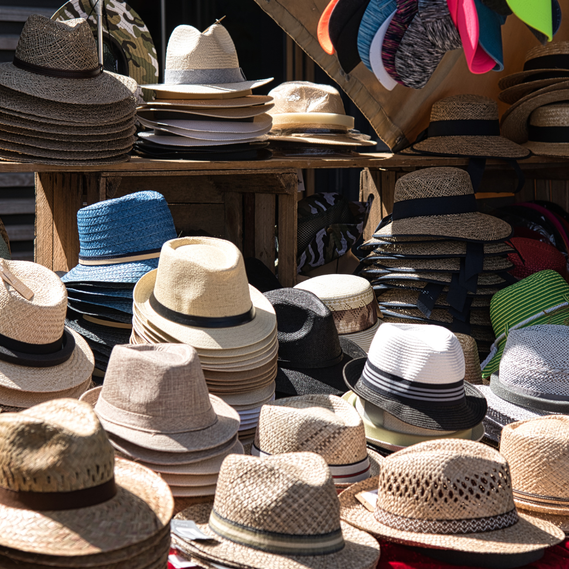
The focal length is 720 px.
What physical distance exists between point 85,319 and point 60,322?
1.71ft

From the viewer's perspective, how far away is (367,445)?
2.37 meters

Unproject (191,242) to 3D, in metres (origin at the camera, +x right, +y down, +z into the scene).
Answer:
(-0.33, -0.15, 2.57)

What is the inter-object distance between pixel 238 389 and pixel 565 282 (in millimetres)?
1835

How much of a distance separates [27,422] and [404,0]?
7.78ft

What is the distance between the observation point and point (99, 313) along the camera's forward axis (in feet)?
8.96

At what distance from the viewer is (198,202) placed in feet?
13.3

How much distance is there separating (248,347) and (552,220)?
8.94 ft

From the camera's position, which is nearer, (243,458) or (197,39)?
(243,458)

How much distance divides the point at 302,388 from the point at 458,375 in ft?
2.07

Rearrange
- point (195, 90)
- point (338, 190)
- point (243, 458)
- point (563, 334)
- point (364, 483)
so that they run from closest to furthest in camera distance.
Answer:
point (243, 458) → point (364, 483) → point (563, 334) → point (195, 90) → point (338, 190)

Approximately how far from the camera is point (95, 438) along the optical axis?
1.39 metres

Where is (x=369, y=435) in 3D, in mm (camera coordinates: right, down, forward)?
(276, 491, 2347)

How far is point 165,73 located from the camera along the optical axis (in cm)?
340

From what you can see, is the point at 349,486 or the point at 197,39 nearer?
the point at 349,486

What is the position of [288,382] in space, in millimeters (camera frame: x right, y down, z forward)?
(13, 365, 2697)

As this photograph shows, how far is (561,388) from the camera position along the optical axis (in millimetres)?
2436

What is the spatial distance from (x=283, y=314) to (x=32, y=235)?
10.8 ft

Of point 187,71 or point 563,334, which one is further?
point 187,71

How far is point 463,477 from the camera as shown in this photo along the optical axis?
5.94 feet

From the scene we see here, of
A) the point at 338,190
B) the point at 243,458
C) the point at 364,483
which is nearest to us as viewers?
the point at 243,458

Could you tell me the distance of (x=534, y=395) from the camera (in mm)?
2476

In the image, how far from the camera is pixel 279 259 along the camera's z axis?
12.1ft
